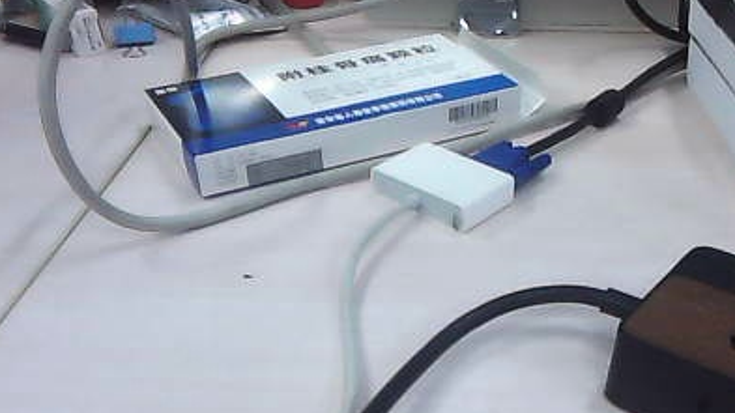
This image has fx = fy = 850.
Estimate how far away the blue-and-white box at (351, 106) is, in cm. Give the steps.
True size ≈ 18.6 cm
Endpoints: (180, 142), (506, 74)
Apparent size = √((506 - 180)² + (142 - 74)²) = 333 px
Depth = focal length × true size / apparent size = 850 × 18.6 / 333 = 47.5 cm
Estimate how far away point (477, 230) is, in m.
0.40
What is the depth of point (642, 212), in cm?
41.0
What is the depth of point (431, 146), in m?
0.43
